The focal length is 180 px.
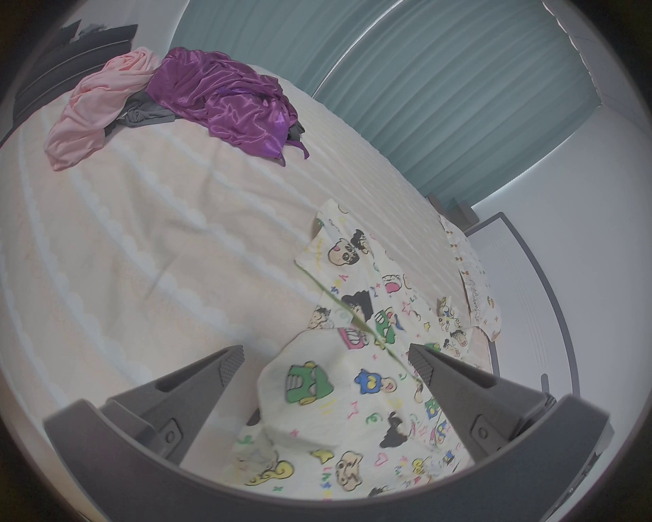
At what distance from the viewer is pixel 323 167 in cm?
39.8

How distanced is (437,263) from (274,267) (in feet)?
2.01

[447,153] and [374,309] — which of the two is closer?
[374,309]

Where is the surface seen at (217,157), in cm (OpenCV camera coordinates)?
(-16.6, -16.0, 22.1)

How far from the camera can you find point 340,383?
16.4 cm

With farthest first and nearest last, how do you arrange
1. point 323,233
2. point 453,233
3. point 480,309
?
point 453,233 → point 480,309 → point 323,233

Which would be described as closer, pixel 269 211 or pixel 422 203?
pixel 269 211

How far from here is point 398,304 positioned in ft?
0.99

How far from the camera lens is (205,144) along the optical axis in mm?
218

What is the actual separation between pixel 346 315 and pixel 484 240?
145.9 cm

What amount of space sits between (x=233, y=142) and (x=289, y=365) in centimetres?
33.8

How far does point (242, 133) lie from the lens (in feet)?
0.83

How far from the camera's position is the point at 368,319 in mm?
241

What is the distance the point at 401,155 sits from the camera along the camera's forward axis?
3.948 ft

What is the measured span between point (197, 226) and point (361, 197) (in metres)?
0.38

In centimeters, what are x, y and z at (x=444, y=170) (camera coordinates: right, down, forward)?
(100.1, -75.9, 119.5)

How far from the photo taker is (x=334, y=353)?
0.581 feet

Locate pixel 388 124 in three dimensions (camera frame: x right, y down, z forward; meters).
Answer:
(0.475, -1.009, 1.061)

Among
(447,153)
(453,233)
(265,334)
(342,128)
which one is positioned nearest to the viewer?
(265,334)

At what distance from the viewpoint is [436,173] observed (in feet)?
4.05

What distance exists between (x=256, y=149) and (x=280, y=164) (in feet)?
0.18

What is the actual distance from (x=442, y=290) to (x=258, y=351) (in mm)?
563
